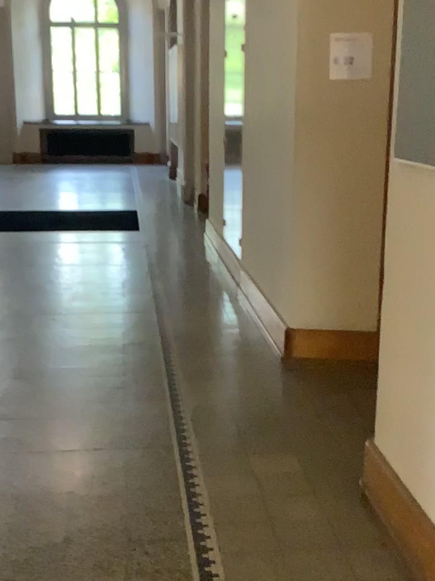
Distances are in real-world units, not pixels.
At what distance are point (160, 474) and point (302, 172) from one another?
6.25 ft

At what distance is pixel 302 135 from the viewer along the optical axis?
15.0 ft

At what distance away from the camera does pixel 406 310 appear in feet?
9.52

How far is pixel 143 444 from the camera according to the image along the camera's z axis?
12.2ft

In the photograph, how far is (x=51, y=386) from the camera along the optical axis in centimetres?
444

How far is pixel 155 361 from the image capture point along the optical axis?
4.86 m

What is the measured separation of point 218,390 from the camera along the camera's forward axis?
173 inches

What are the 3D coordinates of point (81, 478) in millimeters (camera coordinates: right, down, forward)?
(-525, 723, 3387)

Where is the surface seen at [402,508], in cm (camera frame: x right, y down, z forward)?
(59, 69, 281)

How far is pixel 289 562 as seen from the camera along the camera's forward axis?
278 centimetres

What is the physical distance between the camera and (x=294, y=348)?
192 inches

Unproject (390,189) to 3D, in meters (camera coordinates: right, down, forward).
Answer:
(0.59, -0.34, 3.04)

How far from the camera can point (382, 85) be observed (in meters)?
4.56
